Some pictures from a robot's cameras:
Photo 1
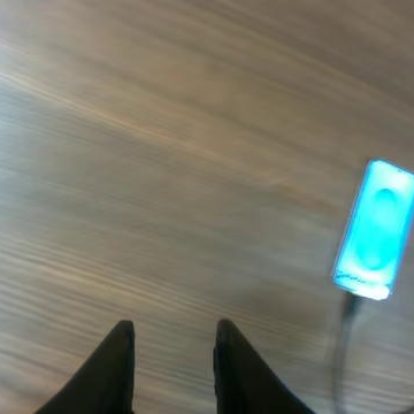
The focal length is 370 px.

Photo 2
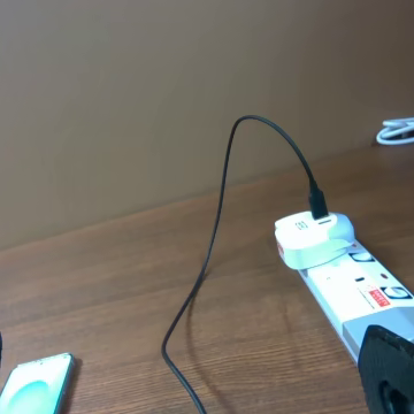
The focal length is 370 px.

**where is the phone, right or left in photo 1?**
right

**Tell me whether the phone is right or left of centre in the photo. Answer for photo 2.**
left

